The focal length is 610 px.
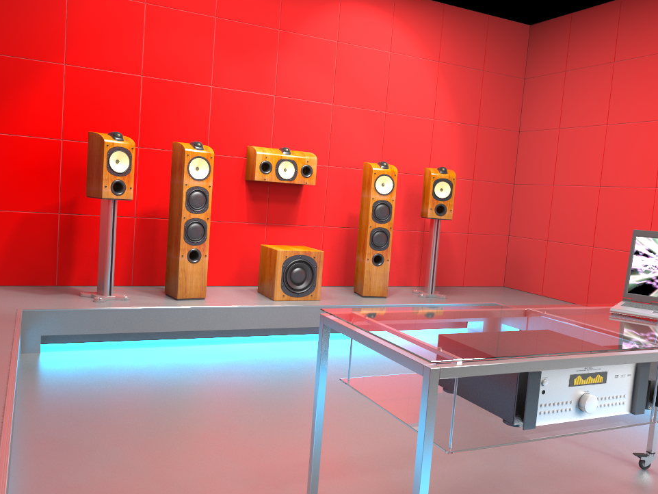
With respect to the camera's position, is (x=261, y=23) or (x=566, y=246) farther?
(x=566, y=246)

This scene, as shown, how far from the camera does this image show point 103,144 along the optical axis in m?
3.68

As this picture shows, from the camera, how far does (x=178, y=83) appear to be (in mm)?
4390

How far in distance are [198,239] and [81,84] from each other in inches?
52.4

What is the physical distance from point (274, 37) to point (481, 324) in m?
3.58

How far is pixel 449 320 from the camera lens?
5.65 feet

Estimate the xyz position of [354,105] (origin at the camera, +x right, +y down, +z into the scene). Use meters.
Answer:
(0.21, -1.17, 5.02)

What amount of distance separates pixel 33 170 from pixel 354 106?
8.12 ft

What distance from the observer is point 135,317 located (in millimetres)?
3668

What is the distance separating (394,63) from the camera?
5141mm

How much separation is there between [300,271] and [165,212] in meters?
1.09

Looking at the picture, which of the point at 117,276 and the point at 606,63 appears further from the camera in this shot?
the point at 606,63

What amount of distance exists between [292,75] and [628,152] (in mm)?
2697

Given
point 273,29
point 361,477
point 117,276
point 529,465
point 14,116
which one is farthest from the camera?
point 273,29

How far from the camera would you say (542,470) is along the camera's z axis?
2396 mm

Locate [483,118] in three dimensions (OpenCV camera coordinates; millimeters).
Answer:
(1427, -1186, 5607)

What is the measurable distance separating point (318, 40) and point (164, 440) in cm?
346

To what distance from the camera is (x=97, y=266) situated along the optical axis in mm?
4287

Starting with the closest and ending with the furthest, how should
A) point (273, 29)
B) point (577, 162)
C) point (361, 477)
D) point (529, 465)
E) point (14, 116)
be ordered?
1. point (361, 477)
2. point (529, 465)
3. point (14, 116)
4. point (273, 29)
5. point (577, 162)

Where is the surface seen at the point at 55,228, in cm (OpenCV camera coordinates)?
(-187, -13, 414)

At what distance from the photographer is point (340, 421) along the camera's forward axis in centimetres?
275

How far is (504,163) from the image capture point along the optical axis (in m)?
5.78

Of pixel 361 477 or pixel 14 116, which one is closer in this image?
pixel 361 477
